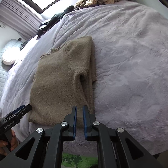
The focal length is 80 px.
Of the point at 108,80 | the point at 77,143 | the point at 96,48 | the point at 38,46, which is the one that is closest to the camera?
the point at 77,143

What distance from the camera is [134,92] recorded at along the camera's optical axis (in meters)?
0.111

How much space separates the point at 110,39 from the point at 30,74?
15.72 inches

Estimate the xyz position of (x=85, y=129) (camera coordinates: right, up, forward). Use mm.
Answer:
(2, -46, 71)

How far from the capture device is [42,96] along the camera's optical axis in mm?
182

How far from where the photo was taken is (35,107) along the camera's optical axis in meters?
0.180

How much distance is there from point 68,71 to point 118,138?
6.22 inches

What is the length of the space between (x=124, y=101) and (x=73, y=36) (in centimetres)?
32.0

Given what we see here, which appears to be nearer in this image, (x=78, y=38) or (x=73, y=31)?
(x=78, y=38)

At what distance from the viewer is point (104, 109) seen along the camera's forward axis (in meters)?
0.124

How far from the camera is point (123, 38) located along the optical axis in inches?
6.98

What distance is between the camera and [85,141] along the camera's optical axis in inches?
4.34

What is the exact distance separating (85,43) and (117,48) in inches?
3.24

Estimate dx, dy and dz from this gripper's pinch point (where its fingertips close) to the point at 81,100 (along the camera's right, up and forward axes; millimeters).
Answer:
(2, 14, 14)

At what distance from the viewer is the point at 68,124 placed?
76mm

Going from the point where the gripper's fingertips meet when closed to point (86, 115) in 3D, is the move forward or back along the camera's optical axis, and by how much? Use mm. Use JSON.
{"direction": "back", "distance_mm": 34}

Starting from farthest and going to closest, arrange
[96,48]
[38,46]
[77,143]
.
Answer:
[38,46], [96,48], [77,143]

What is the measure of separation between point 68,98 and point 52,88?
0.050 meters

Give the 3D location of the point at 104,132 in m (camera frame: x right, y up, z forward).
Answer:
(0.020, -0.044, 0.061)

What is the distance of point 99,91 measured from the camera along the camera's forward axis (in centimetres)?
14.8

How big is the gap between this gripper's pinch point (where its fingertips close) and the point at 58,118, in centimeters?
5.5

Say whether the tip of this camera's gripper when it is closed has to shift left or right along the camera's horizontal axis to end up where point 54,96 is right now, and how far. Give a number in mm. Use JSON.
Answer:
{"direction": "left", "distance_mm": 60}

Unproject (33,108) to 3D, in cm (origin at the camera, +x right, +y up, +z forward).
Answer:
(-14.4, -6.8, 18.4)

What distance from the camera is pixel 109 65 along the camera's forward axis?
163 mm

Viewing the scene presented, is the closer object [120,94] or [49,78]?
[120,94]

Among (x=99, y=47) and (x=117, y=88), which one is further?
(x=99, y=47)

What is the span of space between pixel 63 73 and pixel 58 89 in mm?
41
